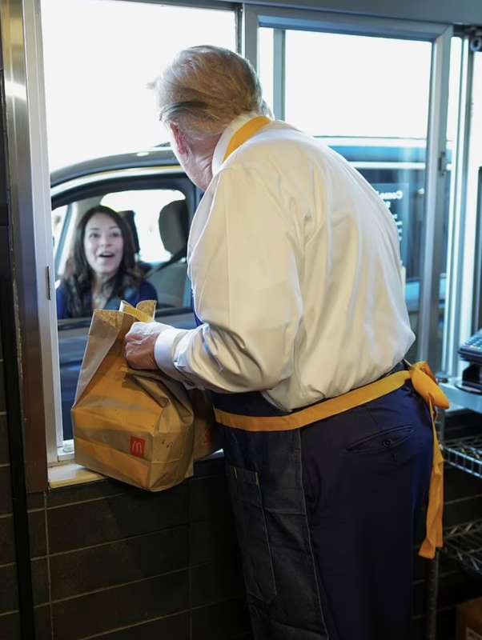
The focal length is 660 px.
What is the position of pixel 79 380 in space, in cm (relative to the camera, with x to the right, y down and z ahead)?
(-34, 13, 140)

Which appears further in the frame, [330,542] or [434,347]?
[434,347]

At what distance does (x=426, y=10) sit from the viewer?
5.50 feet

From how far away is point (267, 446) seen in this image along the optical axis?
122 centimetres

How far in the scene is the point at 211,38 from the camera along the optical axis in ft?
5.30

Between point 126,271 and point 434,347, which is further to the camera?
point 126,271

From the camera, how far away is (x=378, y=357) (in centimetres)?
120

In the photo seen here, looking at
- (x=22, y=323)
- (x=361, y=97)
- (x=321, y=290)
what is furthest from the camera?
(x=361, y=97)

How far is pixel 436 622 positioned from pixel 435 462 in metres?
0.82

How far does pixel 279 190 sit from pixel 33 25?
2.28ft

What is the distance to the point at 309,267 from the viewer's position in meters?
1.11

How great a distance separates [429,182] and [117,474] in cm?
115

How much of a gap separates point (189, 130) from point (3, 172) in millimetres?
375

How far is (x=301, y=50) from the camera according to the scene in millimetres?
1698

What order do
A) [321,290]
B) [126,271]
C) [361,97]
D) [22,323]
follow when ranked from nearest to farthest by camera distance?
[321,290]
[22,323]
[361,97]
[126,271]

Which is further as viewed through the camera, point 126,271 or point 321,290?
point 126,271

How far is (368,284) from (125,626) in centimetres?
101

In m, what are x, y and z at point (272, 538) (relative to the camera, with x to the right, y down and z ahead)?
(0.06, 0.41, 1.23)

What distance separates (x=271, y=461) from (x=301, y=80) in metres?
1.03

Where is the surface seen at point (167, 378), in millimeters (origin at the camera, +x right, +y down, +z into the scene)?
(-149, 118, 1343)

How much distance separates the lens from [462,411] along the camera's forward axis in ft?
6.23

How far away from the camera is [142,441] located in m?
1.30

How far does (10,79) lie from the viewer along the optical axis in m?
1.28
